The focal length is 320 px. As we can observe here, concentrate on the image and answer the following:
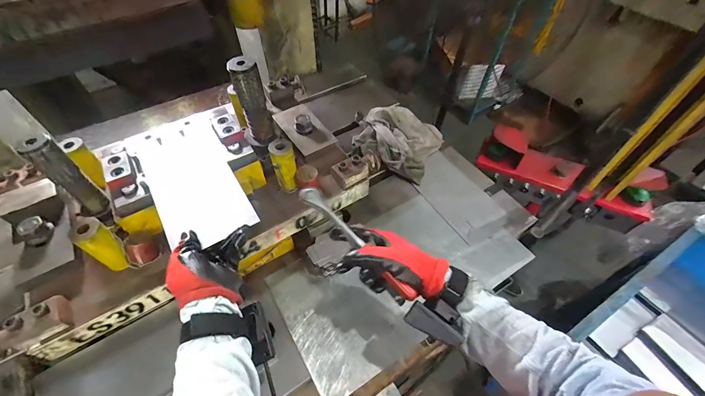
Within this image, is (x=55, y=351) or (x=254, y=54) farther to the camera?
(x=254, y=54)

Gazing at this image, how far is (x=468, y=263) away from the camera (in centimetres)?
66.8

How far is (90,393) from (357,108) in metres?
0.92

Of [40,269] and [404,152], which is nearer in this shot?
[40,269]

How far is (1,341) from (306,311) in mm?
411

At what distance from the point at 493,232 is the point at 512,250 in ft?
0.19

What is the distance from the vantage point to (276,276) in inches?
24.84

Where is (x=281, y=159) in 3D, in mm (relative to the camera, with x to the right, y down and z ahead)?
(-122, -67, 543)

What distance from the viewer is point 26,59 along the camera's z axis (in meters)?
0.31

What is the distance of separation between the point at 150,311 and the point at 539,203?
1331 mm

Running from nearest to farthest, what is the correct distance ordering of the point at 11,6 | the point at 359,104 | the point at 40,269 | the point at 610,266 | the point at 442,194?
the point at 11,6 → the point at 40,269 → the point at 442,194 → the point at 359,104 → the point at 610,266

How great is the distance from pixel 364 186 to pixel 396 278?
0.26m

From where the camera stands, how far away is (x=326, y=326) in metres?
0.57

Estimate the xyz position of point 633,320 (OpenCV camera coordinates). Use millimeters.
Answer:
(1108, 485, 1244)

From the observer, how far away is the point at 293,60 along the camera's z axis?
3.424ft

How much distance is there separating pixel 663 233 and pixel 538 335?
51.63 inches

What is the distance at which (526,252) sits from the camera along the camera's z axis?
681 millimetres

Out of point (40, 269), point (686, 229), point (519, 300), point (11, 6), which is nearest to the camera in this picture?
point (11, 6)

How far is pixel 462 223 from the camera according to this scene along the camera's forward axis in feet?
2.37

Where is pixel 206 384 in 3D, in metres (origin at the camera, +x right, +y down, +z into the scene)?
(-0.139, 0.178, 0.301)

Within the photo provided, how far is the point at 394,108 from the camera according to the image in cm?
87.8

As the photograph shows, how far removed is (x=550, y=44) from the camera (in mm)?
2112

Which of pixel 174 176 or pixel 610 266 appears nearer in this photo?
pixel 174 176
